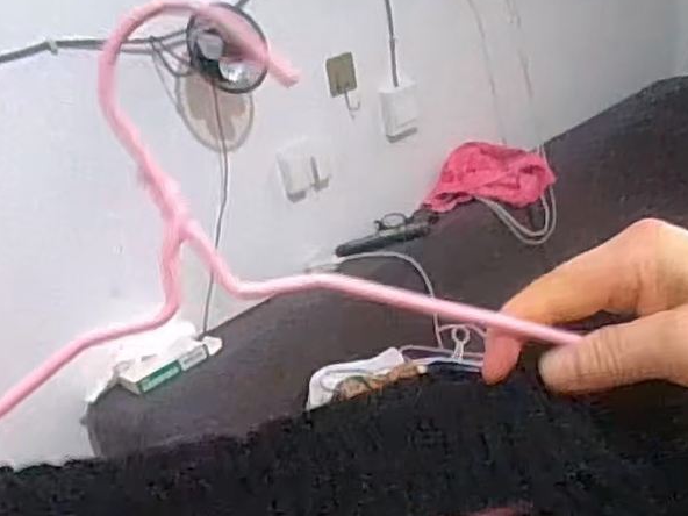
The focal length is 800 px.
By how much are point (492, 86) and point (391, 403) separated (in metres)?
0.903

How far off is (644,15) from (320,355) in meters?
1.532

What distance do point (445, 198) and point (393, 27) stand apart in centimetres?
35.9

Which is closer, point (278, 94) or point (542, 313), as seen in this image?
point (542, 313)

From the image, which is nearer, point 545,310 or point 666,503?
point 545,310

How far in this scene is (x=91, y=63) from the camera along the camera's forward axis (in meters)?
1.216

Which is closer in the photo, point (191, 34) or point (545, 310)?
point (545, 310)

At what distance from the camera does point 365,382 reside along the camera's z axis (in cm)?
131.8

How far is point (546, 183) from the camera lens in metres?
1.757

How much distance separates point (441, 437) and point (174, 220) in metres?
1.052

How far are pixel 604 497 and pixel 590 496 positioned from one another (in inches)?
0.85

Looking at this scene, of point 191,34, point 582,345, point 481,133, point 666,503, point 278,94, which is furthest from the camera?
point 481,133

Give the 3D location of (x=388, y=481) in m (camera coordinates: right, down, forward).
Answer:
(0.074, 0.367, 1.277)

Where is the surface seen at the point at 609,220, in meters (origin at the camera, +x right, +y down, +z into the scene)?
(0.873, -0.122, 2.570)

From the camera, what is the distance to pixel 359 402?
1.284 meters

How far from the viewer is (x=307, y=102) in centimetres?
149.7

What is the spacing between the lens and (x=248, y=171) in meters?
1.453

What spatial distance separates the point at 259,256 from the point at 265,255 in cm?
1.3

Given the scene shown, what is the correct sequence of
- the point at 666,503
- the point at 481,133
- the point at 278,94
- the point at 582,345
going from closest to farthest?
the point at 582,345
the point at 666,503
the point at 278,94
the point at 481,133

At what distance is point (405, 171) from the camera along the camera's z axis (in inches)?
67.61

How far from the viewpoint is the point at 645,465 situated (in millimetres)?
1105

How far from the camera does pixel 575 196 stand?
103.76 inches

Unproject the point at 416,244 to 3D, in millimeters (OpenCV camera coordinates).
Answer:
(149, -25, 1607)
